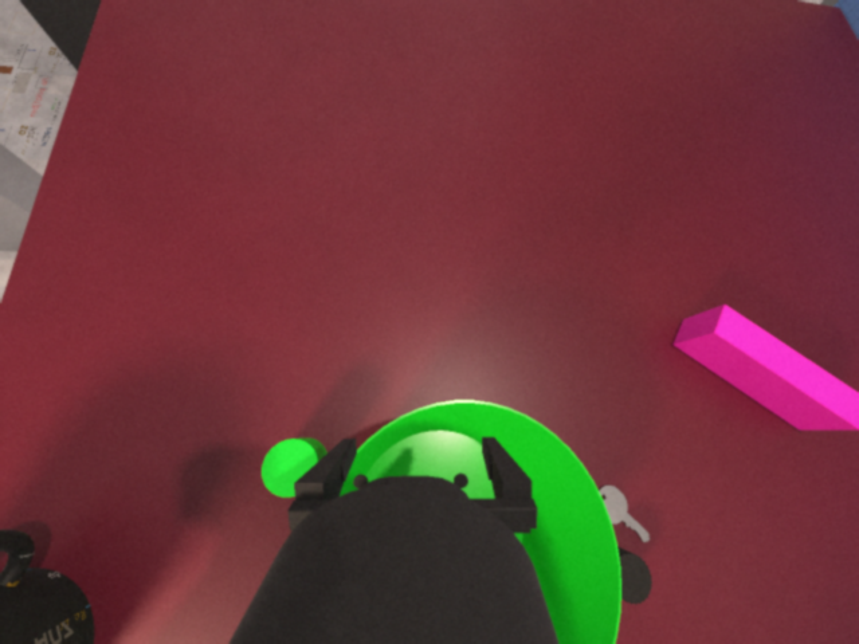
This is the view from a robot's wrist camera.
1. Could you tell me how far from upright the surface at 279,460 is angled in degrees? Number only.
90
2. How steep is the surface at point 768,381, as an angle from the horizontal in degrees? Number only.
90
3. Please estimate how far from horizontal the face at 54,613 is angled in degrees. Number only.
88
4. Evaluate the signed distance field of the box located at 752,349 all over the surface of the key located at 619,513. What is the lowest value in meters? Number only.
0.150
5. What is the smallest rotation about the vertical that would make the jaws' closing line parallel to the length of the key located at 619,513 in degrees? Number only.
44
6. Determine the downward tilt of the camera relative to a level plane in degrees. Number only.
70
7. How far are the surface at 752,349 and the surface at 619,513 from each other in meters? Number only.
0.179
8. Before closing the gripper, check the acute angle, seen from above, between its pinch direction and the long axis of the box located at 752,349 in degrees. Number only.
35
